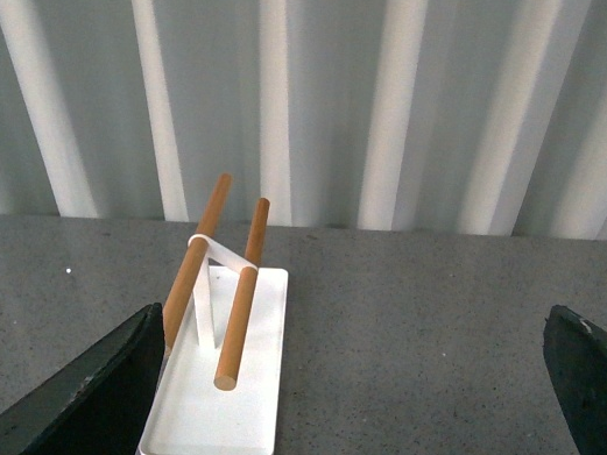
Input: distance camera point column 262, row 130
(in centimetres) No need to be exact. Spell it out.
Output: sixty-two centimetres
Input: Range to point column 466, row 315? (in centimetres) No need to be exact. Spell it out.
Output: fifty-three centimetres
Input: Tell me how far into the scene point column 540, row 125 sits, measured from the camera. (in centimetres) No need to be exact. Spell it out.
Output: sixty centimetres
